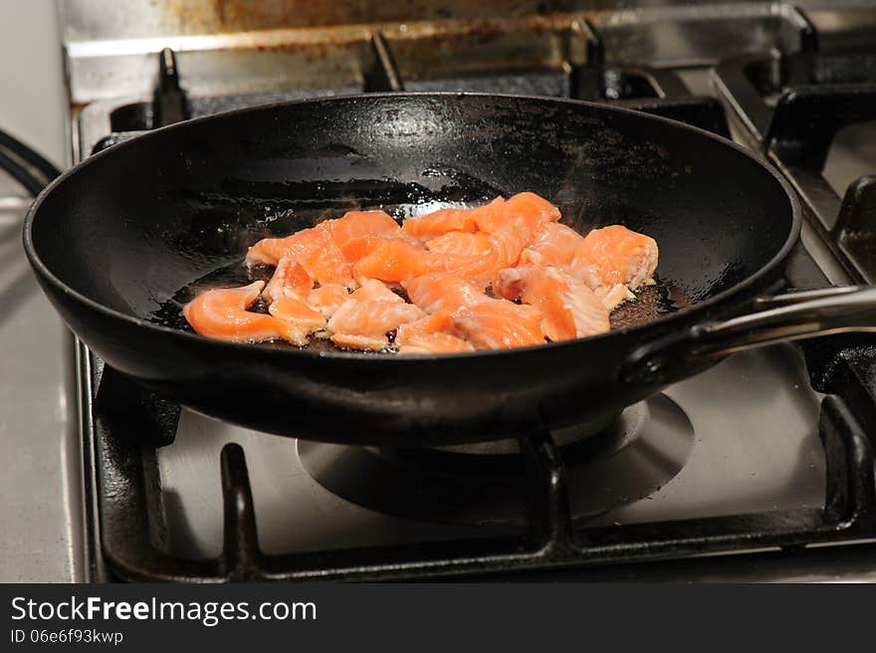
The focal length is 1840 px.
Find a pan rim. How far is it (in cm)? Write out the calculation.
Pixel: (470, 354)
Edges: (28, 253), (798, 229)
Apparent size = sqrt((798 - 28)^2 + (253 - 229)^2) = 770 px
Actual size: about 26.4 cm
Depth = focal length * actual size / apparent size = 1840 * 26.4 / 770 = 63.1 cm
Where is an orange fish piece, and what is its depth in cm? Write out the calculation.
Pixel: (556, 301)
Edges: (500, 272), (608, 328)
Apparent size = sqrt((608 - 500)^2 + (328 - 272)^2) = 122 px
Actual size: about 4.8 cm
Depth = focal length * actual size / apparent size = 1840 * 4.8 / 122 = 72.4 cm
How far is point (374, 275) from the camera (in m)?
0.777
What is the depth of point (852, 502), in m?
0.641
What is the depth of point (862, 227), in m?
0.820
